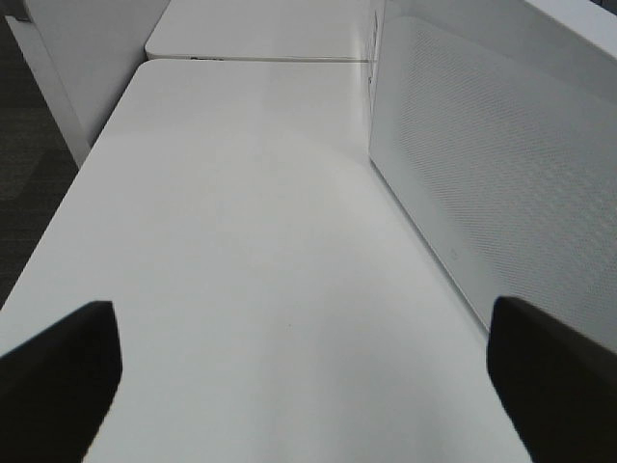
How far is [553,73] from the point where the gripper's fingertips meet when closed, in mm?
207

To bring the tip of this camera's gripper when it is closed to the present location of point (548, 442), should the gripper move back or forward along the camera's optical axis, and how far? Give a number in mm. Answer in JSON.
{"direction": "back", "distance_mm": 23}

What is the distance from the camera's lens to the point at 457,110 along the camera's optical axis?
0.342 metres

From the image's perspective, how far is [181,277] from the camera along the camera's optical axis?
431mm

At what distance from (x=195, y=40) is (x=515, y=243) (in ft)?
1.923

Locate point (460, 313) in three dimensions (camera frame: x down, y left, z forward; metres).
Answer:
(0.084, -0.126, 0.392)

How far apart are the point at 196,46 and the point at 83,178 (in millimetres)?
291

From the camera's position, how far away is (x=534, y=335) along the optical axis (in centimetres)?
10.1

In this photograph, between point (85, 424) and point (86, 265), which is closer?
point (85, 424)

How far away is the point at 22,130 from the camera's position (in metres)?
1.760

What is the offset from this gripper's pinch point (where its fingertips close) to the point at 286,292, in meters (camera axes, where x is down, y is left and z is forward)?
(0.040, 0.017, 0.293)

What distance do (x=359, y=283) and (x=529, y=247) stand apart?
0.154m

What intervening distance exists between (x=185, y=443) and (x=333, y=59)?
51.7 cm

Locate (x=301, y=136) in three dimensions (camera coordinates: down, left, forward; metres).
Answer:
(-0.087, 0.006, 0.559)

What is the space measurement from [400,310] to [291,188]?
0.580 ft

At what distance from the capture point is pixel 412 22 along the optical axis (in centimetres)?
37.5

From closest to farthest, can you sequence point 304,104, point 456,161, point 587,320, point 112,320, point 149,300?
point 112,320 < point 587,320 < point 456,161 < point 149,300 < point 304,104

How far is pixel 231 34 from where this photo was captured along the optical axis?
736mm

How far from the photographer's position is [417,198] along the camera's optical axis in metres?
0.437

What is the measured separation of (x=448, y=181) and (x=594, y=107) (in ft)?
0.499

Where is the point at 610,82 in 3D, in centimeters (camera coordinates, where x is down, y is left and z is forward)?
(-5.8, -13.8, 21.8)

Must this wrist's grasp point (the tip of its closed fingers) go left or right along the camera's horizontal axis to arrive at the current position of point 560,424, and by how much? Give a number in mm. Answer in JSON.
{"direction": "right", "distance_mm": 49}

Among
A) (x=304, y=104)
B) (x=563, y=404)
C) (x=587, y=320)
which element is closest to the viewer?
(x=563, y=404)

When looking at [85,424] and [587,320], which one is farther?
[587,320]

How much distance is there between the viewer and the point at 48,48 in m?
0.511

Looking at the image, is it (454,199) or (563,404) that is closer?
(563,404)

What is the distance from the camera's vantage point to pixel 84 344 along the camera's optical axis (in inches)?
4.00
